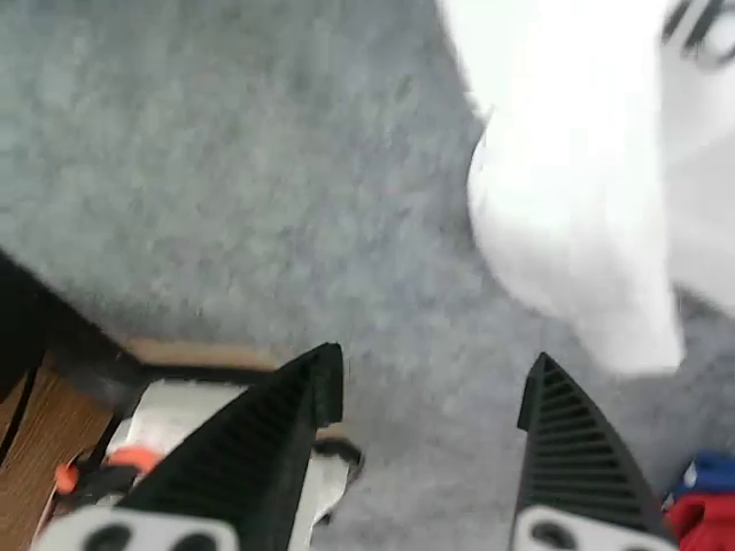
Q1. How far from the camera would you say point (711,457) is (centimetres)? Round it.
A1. 21

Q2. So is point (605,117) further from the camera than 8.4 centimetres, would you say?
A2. yes

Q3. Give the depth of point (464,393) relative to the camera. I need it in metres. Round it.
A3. 0.21

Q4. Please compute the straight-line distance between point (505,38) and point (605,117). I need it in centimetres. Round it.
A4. 3

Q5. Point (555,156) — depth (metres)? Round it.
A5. 0.14

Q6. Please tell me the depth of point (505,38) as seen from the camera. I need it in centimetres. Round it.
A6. 12

